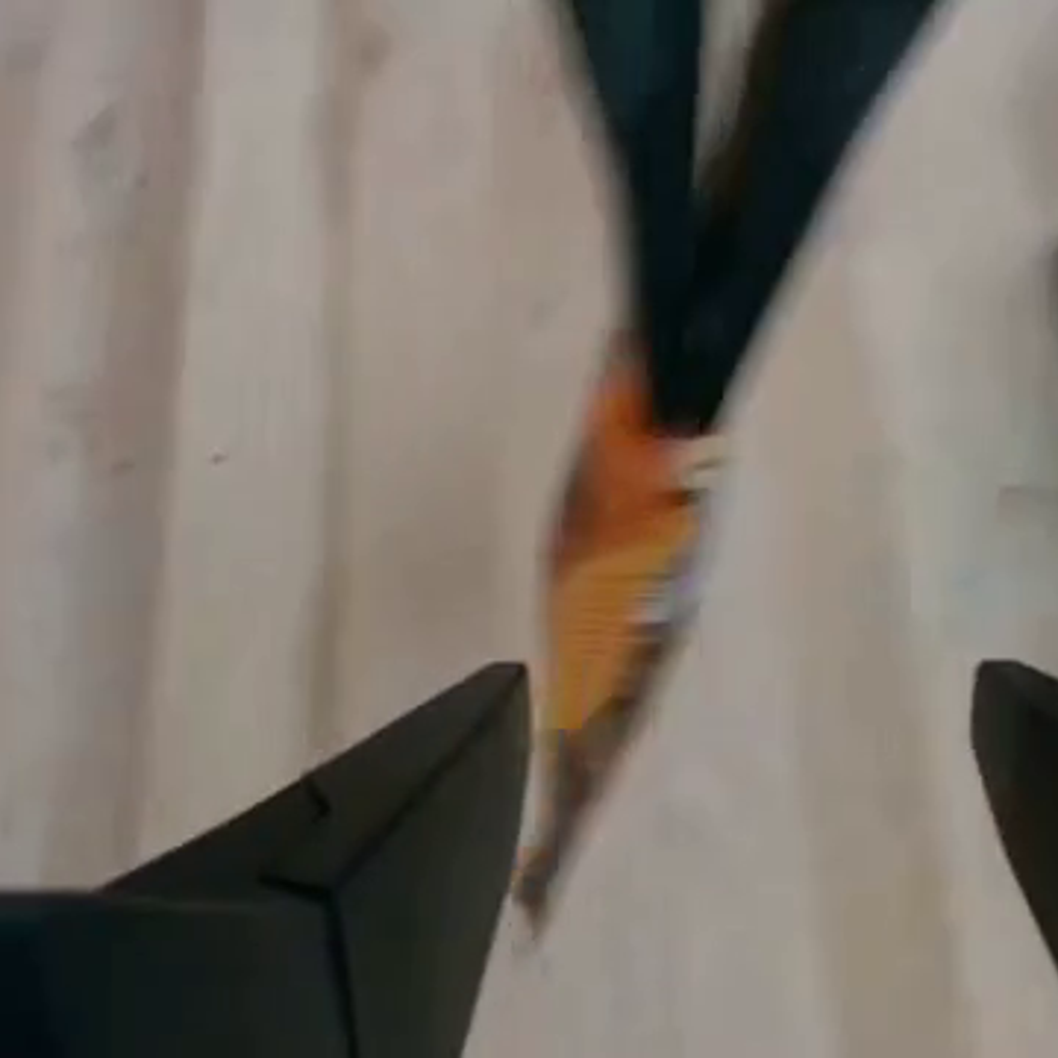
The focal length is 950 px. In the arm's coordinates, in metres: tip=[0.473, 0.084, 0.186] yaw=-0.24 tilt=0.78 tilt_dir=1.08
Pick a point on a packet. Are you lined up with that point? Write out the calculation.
Packet: at (606, 601)
Going straight down, the gripper lands at: (538, 827)
Offset right in the image ≈ -0.013 m, ignoring height (the point only appears right of the landing spot because of the viewpoint)
Offset up in the image ≈ 0.018 m
Image right, in the arm's axes = (cos(yaw), sin(yaw)) = (cos(-0.24), sin(-0.24)) = (0.971, -0.238)
Image up, in the arm's axes = (-sin(yaw), cos(yaw)) = (0.238, 0.971)
Move = offset right × image right + offset up × image up = -0.013 × (0.971, -0.238) + 0.018 × (0.238, 0.971) = (-0.008, 0.021) m
Target = tip + move = (0.473, 0.084) + (-0.008, 0.021) = (0.465, 0.105) m
Distance to move = √((-0.008)² + 0.021²) = 0.022 m
Lined up (within 0.02 m)? 0.022 ≥ 0.02, so no
